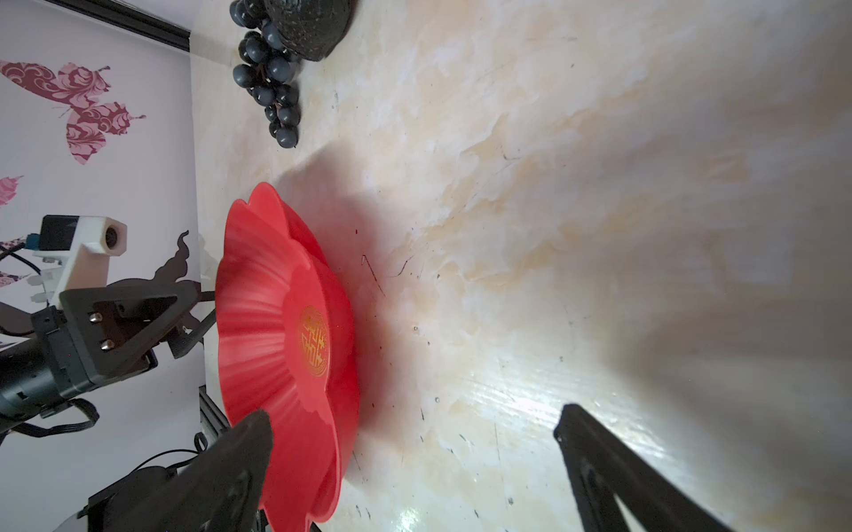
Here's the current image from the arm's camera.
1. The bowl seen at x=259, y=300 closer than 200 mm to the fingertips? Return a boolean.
False
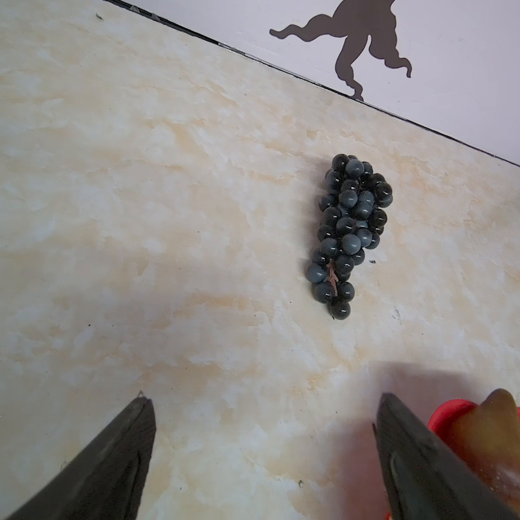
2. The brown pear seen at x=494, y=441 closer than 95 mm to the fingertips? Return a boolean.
False
